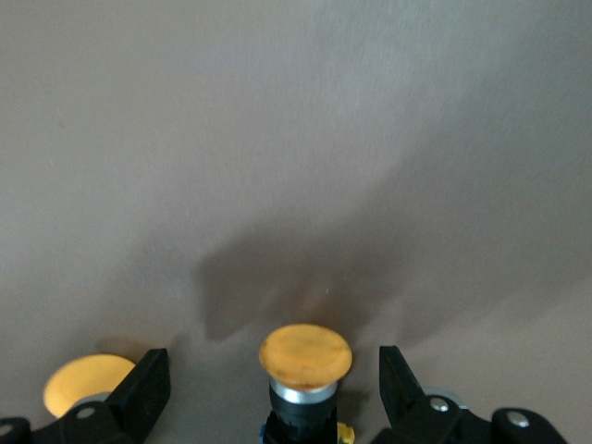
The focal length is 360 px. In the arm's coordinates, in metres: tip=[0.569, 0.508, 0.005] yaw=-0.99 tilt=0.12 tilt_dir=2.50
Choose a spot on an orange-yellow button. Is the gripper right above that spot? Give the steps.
Orange-yellow button: at (305, 359)
Spot straight below the gripper: (274, 353)
Gap right in the image ≈ 0.016 m
Gap up in the image ≈ 0.010 m
Image right, in the arm's axes = (cos(yaw), sin(yaw)) = (cos(-0.99), sin(-0.99)) = (0.549, -0.836)
Image up, in the arm's axes = (-sin(yaw), cos(yaw)) = (0.836, 0.549)
Move = gap right × image right + gap up × image up = 0.016 × (0.549, -0.836) + 0.010 × (0.836, 0.549) = (0.017, -0.008) m
Goal = tip + move = (0.569, 0.508) + (0.017, -0.008) = (0.586, 0.500) m
Length of the move = √(0.017² + (-0.008)²) = 0.019 m
Lined up (within 0.02 m)? 0.019 < 0.02, so yes
